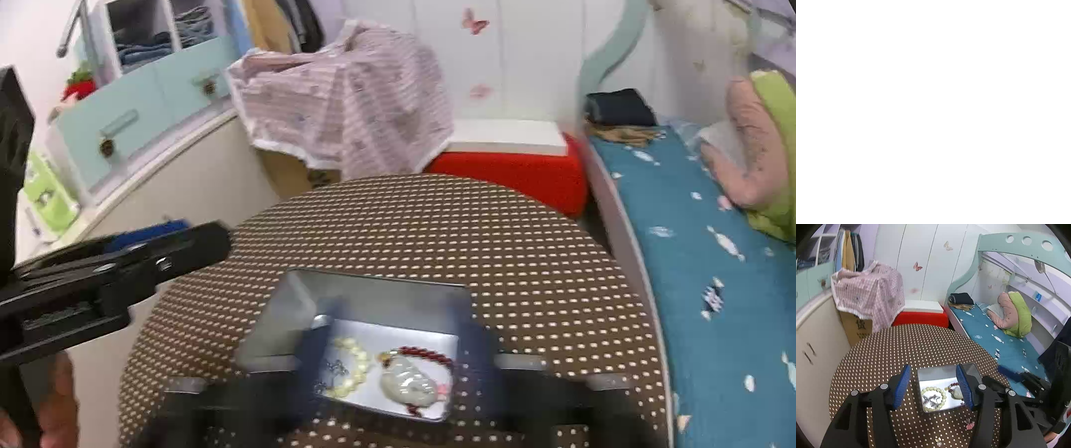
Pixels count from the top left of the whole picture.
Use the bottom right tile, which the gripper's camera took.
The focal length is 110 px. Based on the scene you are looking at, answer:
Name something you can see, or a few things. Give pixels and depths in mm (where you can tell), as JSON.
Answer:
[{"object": "red-and-white box", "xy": [921, 315], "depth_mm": 1302}, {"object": "pearl earring", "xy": [938, 442]}, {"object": "cabinet", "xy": [816, 334]}, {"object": "open silver tin", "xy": [933, 374], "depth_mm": 243}, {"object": "bed", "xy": [993, 334], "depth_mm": 1103}, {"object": "cardboard box", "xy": [859, 328], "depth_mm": 818}]

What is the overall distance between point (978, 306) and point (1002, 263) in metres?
0.979

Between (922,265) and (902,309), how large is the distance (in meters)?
0.667

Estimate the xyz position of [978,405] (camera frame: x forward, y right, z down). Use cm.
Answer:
(6.2, 3.2, 4.8)

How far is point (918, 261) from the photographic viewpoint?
44.55 inches

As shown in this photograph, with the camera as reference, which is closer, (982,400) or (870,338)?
(982,400)

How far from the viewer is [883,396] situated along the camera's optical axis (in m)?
0.066

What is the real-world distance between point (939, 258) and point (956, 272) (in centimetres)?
31.9

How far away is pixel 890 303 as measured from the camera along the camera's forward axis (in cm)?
94.0

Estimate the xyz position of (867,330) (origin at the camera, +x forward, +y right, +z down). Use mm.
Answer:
(853, -619, -82)

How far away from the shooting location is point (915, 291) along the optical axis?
4.673ft

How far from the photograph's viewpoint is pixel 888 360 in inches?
11.47

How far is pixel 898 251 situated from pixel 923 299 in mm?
835

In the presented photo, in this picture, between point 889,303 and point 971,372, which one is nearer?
point 971,372

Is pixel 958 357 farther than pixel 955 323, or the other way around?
pixel 955 323

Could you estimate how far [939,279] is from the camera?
1359mm

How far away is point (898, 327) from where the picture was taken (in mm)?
417

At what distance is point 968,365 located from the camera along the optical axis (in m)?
0.251
